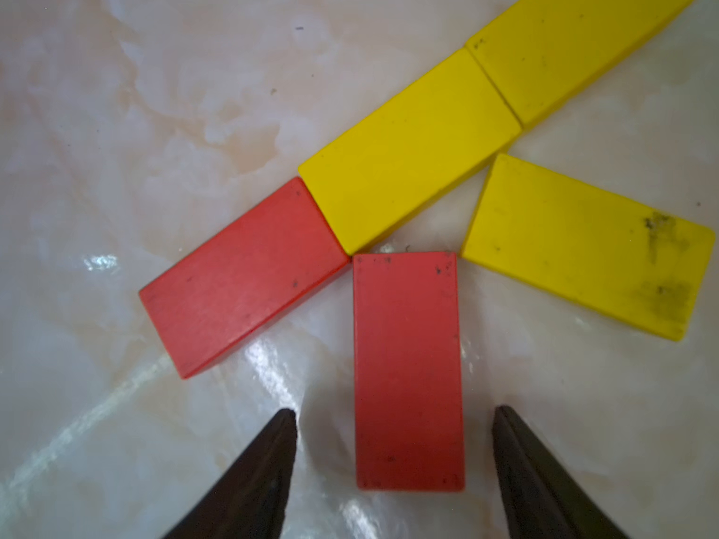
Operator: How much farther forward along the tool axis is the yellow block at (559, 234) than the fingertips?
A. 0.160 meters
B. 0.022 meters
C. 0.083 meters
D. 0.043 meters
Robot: B.
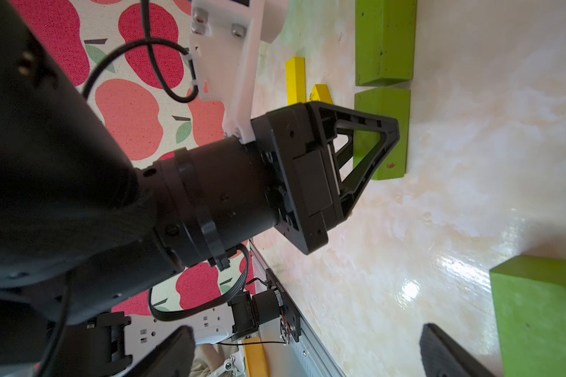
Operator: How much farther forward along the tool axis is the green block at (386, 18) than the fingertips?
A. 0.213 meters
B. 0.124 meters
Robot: B.
